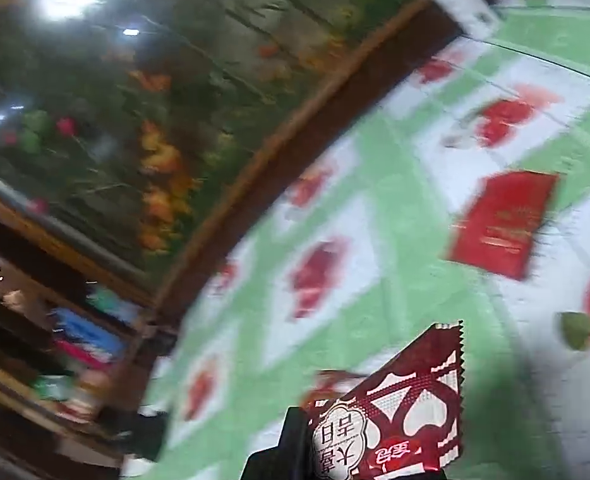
**How far is the red packet @ x=503, y=225 from where the picture was taken? No need to be exact. Say it as you would aloud.**
sixteen centimetres

**Can you estimate how far pixel x=299, y=320 is from pixel x=20, y=358? No need to be exact. Say it as you would aloud.**
two hundred twenty-eight centimetres

**For pixel x=575, y=155 and pixel x=277, y=159, which is farther from the camera?**
pixel x=277, y=159

**is there a red-and-white sweet here**
yep

